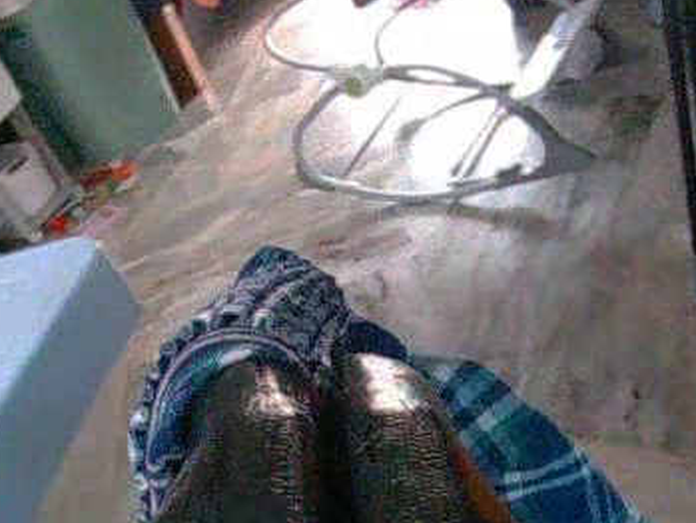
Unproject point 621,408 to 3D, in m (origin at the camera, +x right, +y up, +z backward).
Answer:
(0.349, -0.190, -1.064)

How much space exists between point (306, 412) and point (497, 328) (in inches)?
47.41

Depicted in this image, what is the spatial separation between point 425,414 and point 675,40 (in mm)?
1084

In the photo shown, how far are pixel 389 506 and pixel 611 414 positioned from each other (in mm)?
1066

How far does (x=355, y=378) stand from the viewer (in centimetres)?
8.4

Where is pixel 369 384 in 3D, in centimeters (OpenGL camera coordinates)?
(0.2, -1.2, -8.2)

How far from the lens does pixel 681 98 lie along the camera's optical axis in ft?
3.502

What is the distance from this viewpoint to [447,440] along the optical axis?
0.072 meters

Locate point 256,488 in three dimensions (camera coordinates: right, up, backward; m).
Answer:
(-0.007, -0.018, -0.063)

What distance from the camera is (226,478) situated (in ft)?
0.212

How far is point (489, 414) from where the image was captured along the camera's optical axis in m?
0.122

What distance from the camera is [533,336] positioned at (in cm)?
121.8

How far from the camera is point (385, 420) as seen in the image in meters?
0.073

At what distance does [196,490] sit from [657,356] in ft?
3.722

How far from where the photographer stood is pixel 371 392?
0.079m

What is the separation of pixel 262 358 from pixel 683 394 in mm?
1066

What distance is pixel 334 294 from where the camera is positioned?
10.6cm
